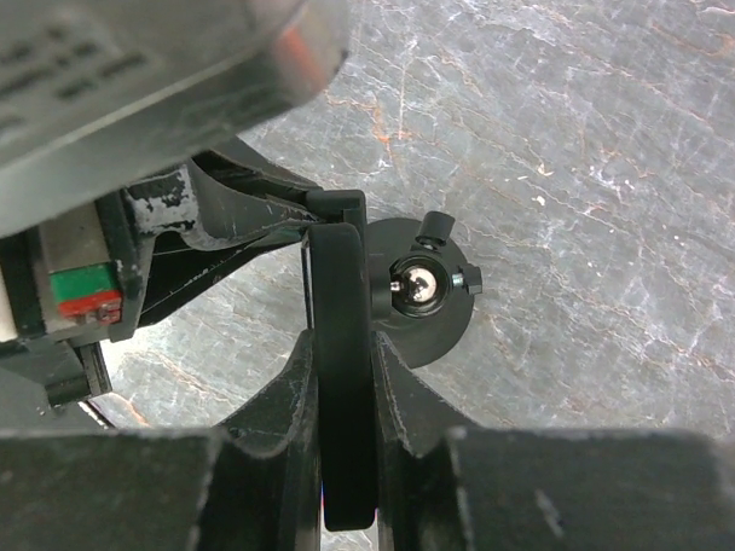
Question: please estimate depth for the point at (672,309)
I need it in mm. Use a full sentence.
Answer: The z-distance from the camera to the point at (672,309) is 382 mm.

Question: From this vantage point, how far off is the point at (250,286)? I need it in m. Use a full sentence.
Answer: The z-distance from the camera to the point at (250,286) is 0.354 m.

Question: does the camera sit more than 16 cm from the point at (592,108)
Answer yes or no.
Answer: Yes

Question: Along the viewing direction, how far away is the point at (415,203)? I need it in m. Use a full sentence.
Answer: Measured from the camera, the point at (415,203) is 0.368 m away.

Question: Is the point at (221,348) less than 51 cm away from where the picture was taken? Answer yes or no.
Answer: Yes

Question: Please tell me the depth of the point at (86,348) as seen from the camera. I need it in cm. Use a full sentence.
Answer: Measured from the camera, the point at (86,348) is 12.6 cm away.

